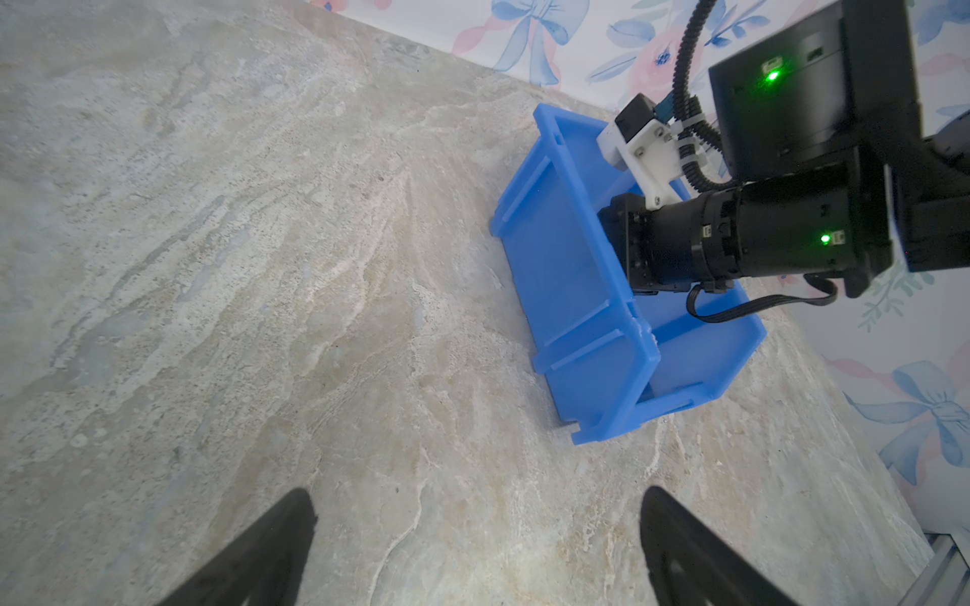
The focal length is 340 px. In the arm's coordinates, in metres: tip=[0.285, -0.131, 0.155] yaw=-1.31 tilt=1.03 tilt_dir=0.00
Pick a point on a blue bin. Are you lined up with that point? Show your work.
Blue bin: at (634, 362)
Where the gripper would land if it went straight down: (383, 512)
Error right in the picture ≈ 0.121 m
Error up in the picture ≈ 0.071 m
Picture right, in the arm's axes = (cos(yaw), sin(yaw)) = (cos(-1.31), sin(-1.31)) = (0.258, -0.966)
Picture up, in the arm's axes = (-sin(yaw), cos(yaw)) = (0.966, 0.258)
Move = error right × picture right + error up × picture up = 0.121 × (0.258, -0.966) + 0.071 × (0.966, 0.258) = (0.100, -0.099) m
Goal = tip + move = (0.285, -0.131) + (0.100, -0.099) = (0.385, -0.230) m
Distance to move = √(0.100² + (-0.099)²) = 0.141 m
Lined up (within 0.02 m)? 0.141 ≥ 0.02, so no
